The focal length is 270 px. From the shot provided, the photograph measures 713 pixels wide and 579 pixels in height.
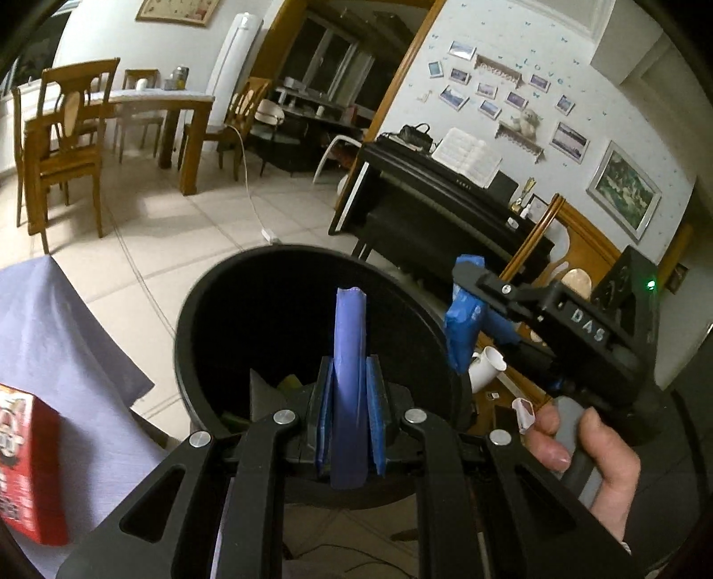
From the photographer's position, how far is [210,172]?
86.67 inches

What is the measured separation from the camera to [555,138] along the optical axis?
50.62 inches

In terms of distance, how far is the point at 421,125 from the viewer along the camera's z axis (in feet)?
5.391

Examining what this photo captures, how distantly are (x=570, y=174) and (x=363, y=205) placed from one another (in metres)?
1.644

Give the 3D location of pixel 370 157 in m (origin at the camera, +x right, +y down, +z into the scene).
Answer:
(0.135, -0.926, 1.646)

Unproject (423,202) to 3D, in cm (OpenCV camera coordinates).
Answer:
(52.5, -67.9, 183.8)

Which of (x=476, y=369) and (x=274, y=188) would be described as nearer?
(x=476, y=369)

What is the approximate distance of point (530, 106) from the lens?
129.0 cm

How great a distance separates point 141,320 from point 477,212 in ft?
5.831

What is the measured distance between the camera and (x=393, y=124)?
1938 mm

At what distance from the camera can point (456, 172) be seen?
1.523m

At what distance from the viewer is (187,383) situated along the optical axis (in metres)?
0.139

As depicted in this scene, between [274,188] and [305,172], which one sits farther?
[305,172]

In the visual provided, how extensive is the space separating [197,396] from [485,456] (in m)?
0.148

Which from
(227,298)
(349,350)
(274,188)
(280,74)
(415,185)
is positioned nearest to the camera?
(349,350)

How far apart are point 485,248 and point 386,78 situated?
4.317 meters

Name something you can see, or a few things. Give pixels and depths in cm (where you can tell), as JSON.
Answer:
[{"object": "thin purple wrapper", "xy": [350, 356], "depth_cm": 11.6}, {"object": "small white cup", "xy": [488, 363], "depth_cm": 60.7}, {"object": "red box", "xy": [27, 462]}, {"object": "lilac cloth", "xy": [67, 338]}]

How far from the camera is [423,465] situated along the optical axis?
0.206 feet
